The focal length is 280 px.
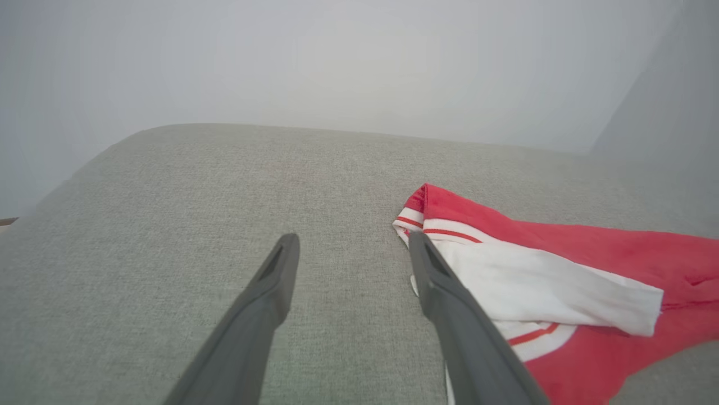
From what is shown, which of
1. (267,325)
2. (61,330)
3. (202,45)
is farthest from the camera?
(202,45)

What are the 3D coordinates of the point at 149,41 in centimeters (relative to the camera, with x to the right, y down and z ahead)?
(-38.8, -28.1, 50.0)

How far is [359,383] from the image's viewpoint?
15.5cm

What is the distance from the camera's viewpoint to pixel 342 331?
176 millimetres

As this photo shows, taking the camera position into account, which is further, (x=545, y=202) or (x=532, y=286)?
(x=545, y=202)

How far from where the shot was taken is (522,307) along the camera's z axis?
0.573ft

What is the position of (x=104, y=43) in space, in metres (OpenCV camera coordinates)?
(-0.475, -0.279, 0.496)

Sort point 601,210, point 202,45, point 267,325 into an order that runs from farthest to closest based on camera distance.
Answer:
point 202,45 > point 601,210 > point 267,325

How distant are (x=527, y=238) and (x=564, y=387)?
113mm

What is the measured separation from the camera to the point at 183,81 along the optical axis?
0.546m

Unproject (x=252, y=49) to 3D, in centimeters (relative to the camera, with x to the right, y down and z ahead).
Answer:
(-19.8, -27.0, 52.0)

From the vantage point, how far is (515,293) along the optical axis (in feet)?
0.591

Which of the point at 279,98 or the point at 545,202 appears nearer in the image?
the point at 545,202

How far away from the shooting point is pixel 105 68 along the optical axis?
0.521 m

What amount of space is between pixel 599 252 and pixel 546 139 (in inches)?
21.62

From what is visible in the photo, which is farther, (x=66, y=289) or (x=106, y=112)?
(x=106, y=112)

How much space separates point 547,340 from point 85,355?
0.925 ft

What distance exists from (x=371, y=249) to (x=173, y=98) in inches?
22.50

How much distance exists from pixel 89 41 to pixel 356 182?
601 millimetres

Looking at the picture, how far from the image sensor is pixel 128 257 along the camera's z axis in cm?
20.9

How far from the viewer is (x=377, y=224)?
0.818 feet

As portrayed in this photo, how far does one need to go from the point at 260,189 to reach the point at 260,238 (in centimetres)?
7.0

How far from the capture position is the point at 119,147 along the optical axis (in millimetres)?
361
